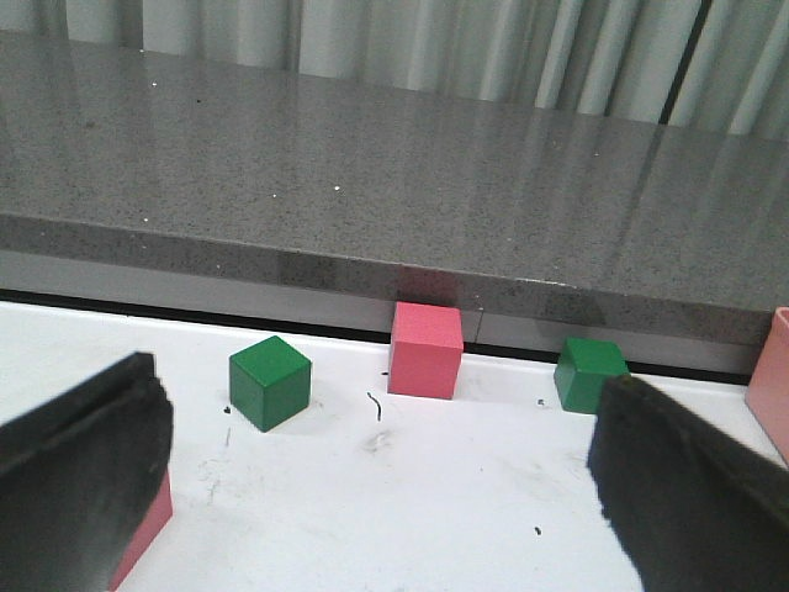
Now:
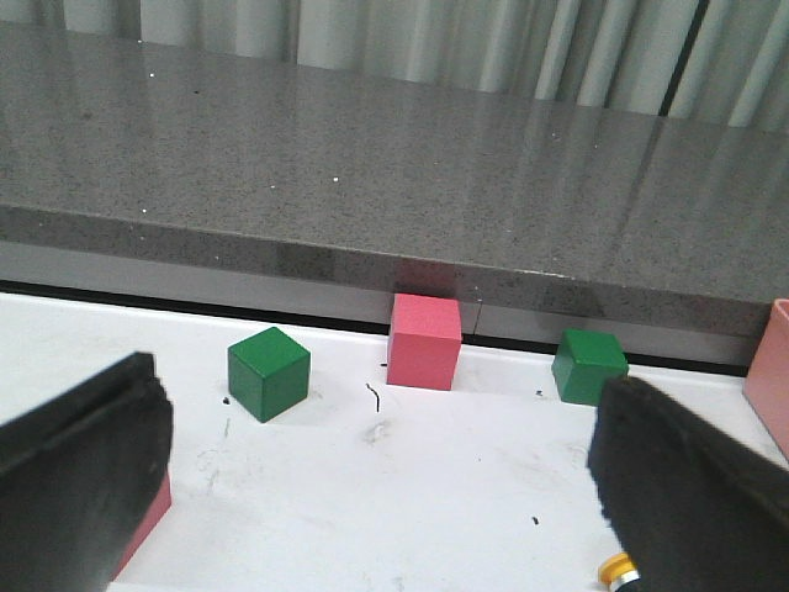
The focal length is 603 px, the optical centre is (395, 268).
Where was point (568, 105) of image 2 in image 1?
[569, 113]
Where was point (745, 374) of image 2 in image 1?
[747, 382]
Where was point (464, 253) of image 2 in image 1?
[465, 262]
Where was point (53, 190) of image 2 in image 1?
[55, 199]
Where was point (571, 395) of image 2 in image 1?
[572, 404]
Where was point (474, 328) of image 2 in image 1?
[475, 337]
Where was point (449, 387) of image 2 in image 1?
[450, 397]
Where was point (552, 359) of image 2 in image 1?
[554, 368]
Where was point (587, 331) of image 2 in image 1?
[588, 339]
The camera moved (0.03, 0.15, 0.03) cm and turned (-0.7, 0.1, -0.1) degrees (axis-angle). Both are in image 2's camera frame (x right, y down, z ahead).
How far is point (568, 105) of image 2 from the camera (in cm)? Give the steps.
Same point in image 1: (569, 113)
Lens distortion: small
Corrected for the turn = (569, 113) rotated by (0.7, -0.1, 0.1) degrees = (569, 106)
Disparity in x = 569 − 568 = 1 px, too small to triangulate
Depth by eye ≈ 109.9 cm
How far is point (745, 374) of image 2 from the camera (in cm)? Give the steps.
Same point in image 1: (747, 382)
Lens distortion: small
Corrected for the turn = (747, 382) rotated by (0.7, -0.1, 0.1) degrees = (745, 375)
Disparity in y = 375 − 374 = 1 px, too small to triangulate
Depth by eye ≈ 62.2 cm
